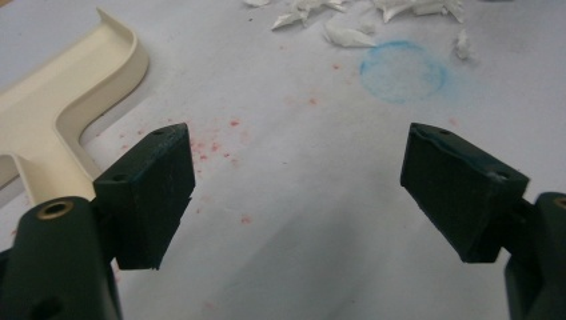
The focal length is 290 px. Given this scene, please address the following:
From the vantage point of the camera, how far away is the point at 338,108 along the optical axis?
0.157 metres

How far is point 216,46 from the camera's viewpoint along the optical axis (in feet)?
0.674

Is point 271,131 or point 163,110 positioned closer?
point 271,131

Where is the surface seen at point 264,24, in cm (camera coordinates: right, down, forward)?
(-1.3, -9.8, 20.9)

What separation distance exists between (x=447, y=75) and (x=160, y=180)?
15.4 centimetres

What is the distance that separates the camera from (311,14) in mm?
205

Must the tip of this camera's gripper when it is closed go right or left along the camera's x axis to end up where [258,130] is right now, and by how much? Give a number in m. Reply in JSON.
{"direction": "left", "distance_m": 0.018}

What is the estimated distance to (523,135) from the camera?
0.131 metres

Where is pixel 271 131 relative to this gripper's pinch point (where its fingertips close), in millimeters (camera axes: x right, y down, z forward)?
(-11, -11, 50)

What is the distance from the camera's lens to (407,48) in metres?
0.172

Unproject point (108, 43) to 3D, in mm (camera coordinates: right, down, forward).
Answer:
(-137, -92, 226)

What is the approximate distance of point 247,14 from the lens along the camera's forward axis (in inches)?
8.63

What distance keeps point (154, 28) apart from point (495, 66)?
0.780ft

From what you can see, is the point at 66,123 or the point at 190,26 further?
the point at 190,26

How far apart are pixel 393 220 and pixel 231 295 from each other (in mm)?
74

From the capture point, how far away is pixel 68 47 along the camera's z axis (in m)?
0.233

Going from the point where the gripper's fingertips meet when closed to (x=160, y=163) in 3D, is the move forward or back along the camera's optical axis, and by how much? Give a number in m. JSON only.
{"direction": "back", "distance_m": 0.026}

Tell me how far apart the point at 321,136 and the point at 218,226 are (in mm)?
67

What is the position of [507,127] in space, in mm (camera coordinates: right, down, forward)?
(105, -16, 135)

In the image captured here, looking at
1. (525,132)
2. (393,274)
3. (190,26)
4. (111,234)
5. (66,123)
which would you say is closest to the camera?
(111,234)

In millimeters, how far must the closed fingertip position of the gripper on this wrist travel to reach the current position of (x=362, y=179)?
44

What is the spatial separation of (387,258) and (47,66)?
10.88 inches

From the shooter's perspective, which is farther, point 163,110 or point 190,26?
point 190,26

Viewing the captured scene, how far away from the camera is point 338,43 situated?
18.3 centimetres

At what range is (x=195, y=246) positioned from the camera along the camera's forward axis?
131 millimetres

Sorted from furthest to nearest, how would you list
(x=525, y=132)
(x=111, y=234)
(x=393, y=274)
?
(x=525, y=132) > (x=393, y=274) > (x=111, y=234)

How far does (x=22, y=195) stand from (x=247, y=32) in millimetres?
172
